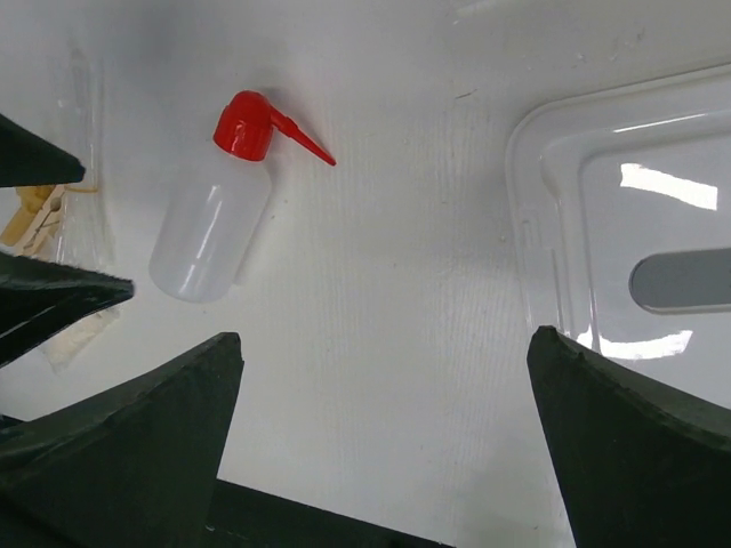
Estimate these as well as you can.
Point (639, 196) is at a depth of 0.262 m.
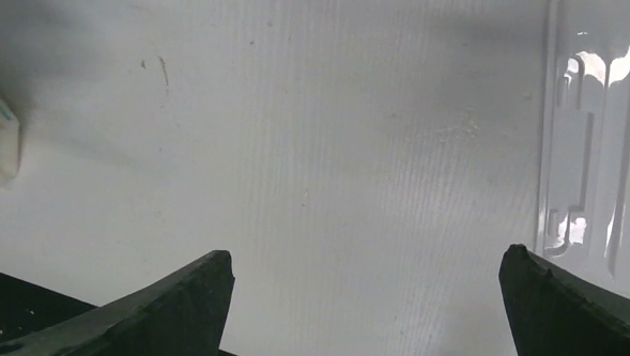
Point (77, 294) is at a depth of 0.450 m.
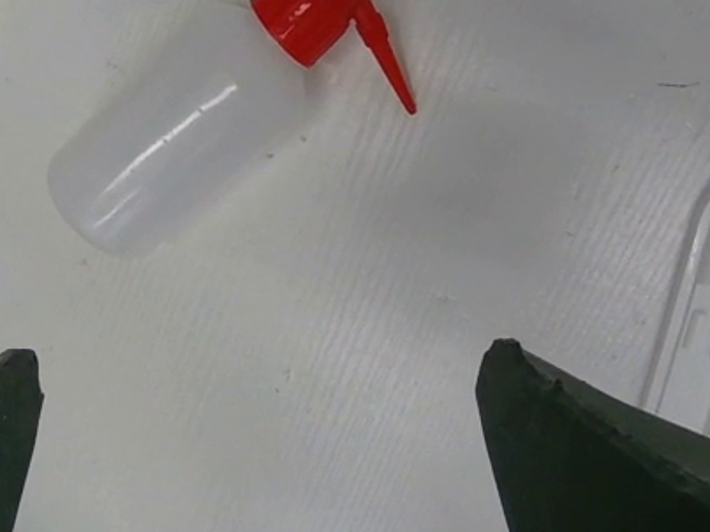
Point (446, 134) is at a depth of 0.317 m.
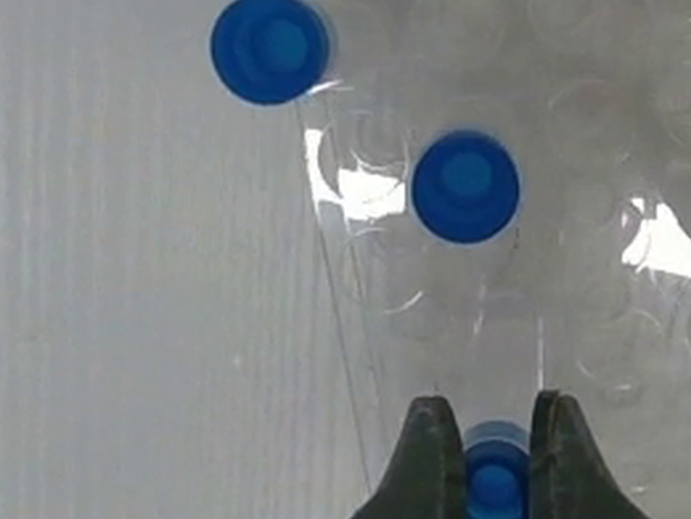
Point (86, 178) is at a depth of 0.231 m.
